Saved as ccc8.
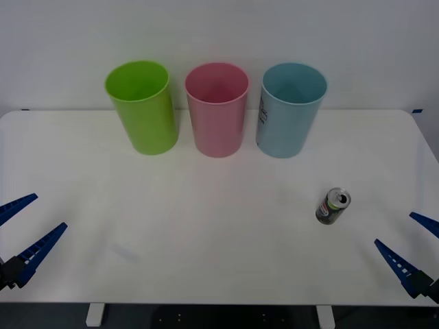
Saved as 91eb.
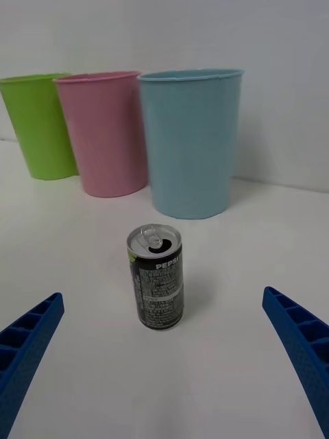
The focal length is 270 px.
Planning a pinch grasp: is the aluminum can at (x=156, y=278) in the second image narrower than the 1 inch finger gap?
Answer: No.
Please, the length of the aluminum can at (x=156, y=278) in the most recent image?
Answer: 4.5 inches.
